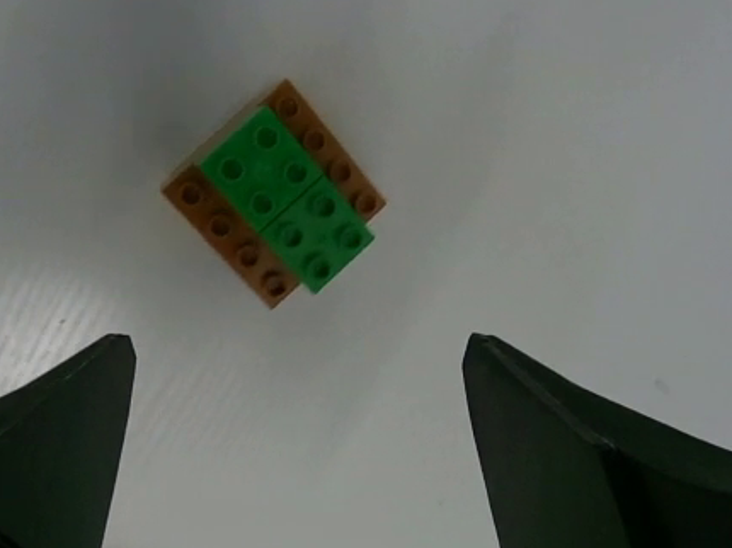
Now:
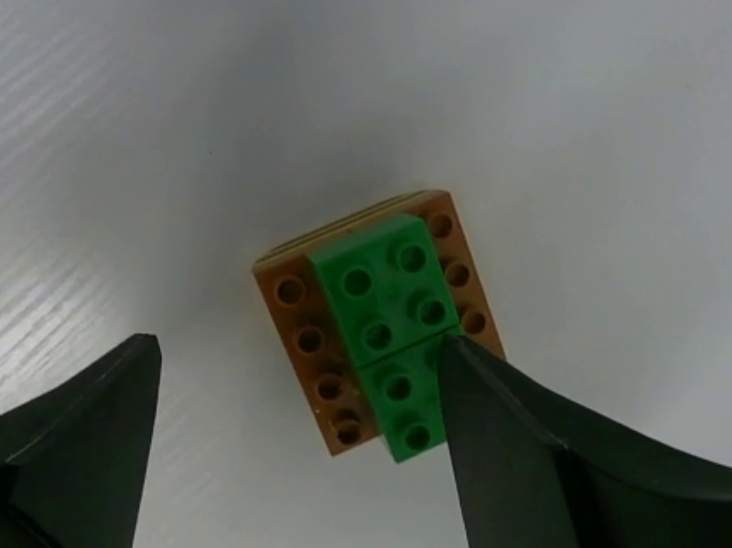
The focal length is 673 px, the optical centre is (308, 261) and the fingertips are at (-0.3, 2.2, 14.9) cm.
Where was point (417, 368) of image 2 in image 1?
[304, 218]
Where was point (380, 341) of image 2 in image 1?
[265, 206]
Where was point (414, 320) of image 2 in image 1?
[285, 182]
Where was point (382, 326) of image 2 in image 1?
[262, 195]
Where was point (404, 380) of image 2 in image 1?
[296, 230]
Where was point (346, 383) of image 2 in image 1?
[260, 250]
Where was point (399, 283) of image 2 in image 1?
[263, 159]
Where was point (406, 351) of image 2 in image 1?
[289, 208]
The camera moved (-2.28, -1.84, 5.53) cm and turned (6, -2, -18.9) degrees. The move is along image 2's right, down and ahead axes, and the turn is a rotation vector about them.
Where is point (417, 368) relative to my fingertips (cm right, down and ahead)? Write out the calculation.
In image 1: (304, 218)
Lens distortion: small
With the camera's turn undone = (304, 218) rotated by (-6, 2, 18.9) degrees = (330, 292)
Disparity in x = 330 - 417 = -87 px
Pixels from centre = 330 - 308 = 22 px
Depth = (focal length × move right - pixels from centre × move ahead) / disparity = (673 × (-2.28) - 22 × 5.53) / (-87) = (-1534.44 - 121.66) / (-87) = -1656.1 / (-87) = 19.0 cm
Right of the camera = (x - centre x) × depth / focal length = (417 - 308) × 19.0 / 673 = 3.1 cm
Down from the camera = (y - centre y) × depth / focal length = (368 - 261) × 19.0 / 673 = 3.0 cm
Offset = (right, down, depth) - fingertips = (3.1, 3.0, 19.0) - (-0.3, 2.2, 14.9) = (3.4, 0.8, 4.1) cm
Would the fingertips close on that exact spot? no
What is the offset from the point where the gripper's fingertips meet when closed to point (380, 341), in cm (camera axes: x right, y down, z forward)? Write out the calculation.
In image 1: (265, 206)
Lens distortion: small
With the camera's turn undone = (265, 206) rotated by (-6, 2, 18.9) degrees = (297, 268)
Disparity in x = 297 - 380 = -83 px
Pixels from centre = 297 - 308 = -11 px
Depth = (focal length × move right - pixels from centre × move ahead) / disparity = (673 × (-2.28) - (-11) × 5.53) / (-83) = (-1534.44 - (-60.83)) / (-83) = -1473.61 / (-83) = 17.8 cm
Right of the camera = (x - centre x) × depth / focal length = (380 - 308) × 17.8 / 673 = 1.9 cm
Down from the camera = (y - centre y) × depth / focal length = (341 - 261) × 17.8 / 673 = 2.1 cm
Offset = (right, down, depth) - fingertips = (1.9, 2.1, 17.8) - (-0.3, 2.2, 14.9) = (2.2, -0.1, 2.9) cm
Would the fingertips close on that exact spot? no
